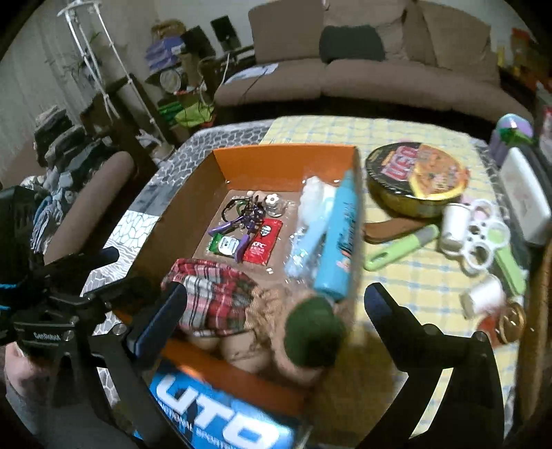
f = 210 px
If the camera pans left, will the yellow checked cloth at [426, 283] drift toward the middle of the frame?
no

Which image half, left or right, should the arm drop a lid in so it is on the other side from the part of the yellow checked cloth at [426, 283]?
left

